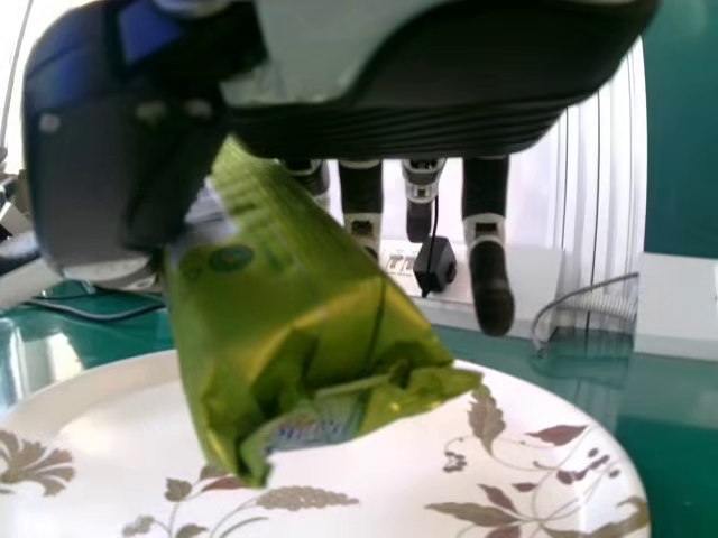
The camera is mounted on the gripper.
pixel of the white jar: can't see any white jar
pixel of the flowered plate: 100,408
